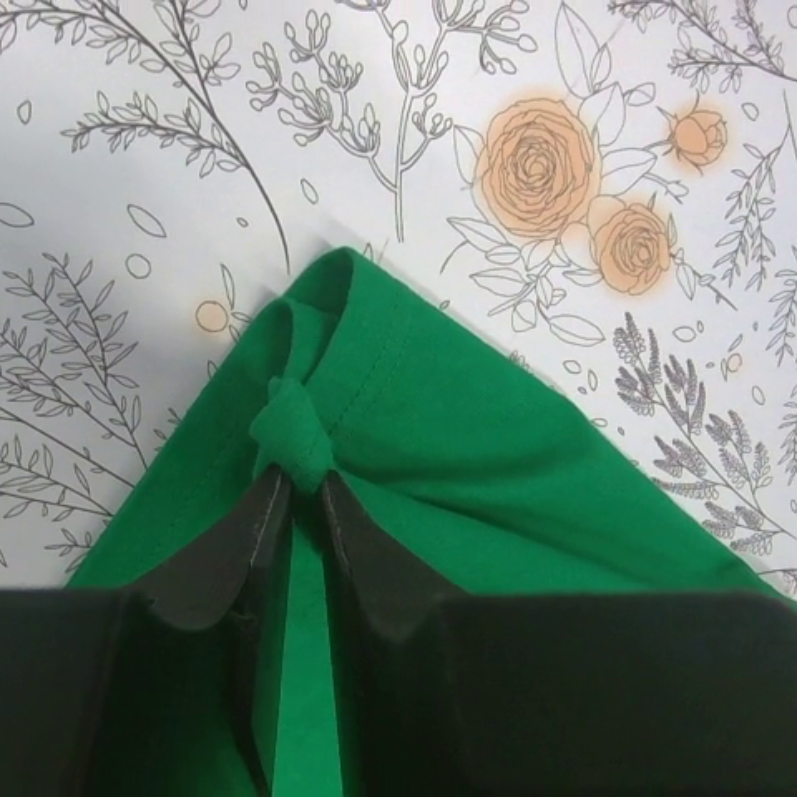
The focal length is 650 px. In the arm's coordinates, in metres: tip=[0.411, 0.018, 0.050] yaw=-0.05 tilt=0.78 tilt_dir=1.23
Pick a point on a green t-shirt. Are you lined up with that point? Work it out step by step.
Green t-shirt: at (454, 450)
Going straight down, the gripper lands at: (299, 481)
Gap right in the image ≈ 0.054 m
Gap up in the image ≈ -0.001 m
Image right, in the arm's axes = (cos(yaw), sin(yaw)) = (cos(-0.05), sin(-0.05)) = (0.999, -0.050)
Image up, in the arm's axes = (-sin(yaw), cos(yaw)) = (0.050, 0.999)
Move = gap right · image right + gap up · image up = 0.054 · (0.999, -0.050) + (-0.001) · (0.050, 0.999) = (0.054, -0.004) m
Target = tip + move = (0.411, 0.018) + (0.054, -0.004) = (0.465, 0.014) m
Distance to move = √(0.054² + (-0.004)²) = 0.054 m
Lined up (within 0.02 m)? 0.054 ≥ 0.02, so no
